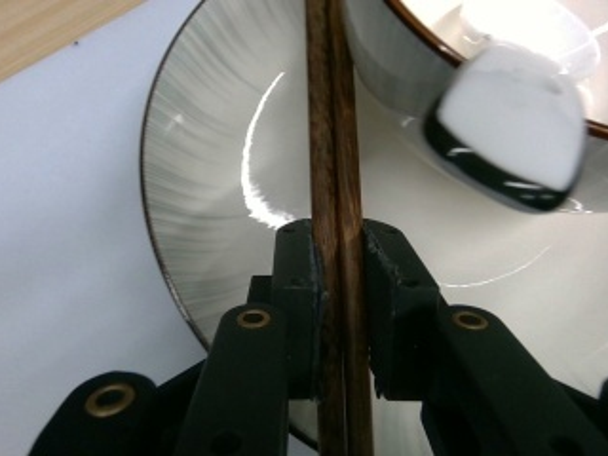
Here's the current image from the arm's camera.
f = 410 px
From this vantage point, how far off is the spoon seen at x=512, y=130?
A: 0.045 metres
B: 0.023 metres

A

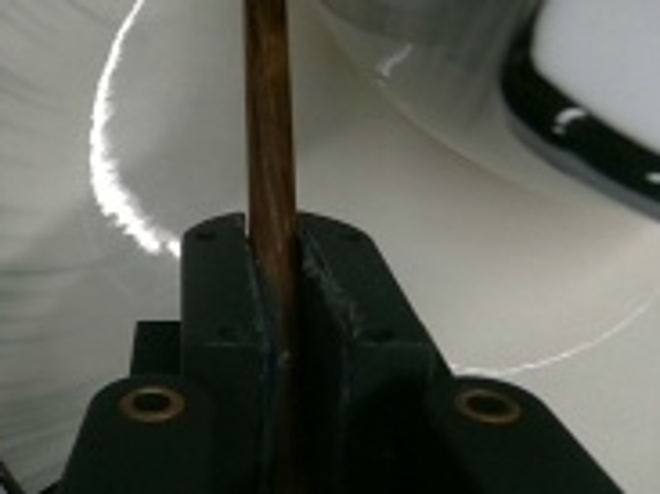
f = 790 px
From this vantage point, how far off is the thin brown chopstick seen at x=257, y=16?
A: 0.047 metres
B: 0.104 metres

B

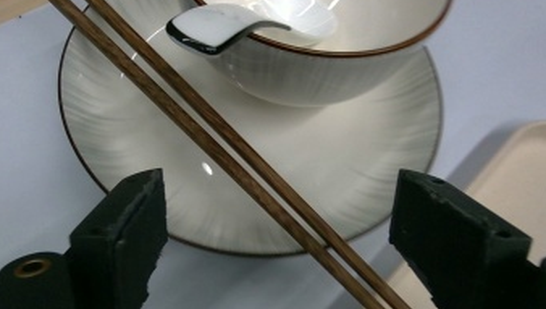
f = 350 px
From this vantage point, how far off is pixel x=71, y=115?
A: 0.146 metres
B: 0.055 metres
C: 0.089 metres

A

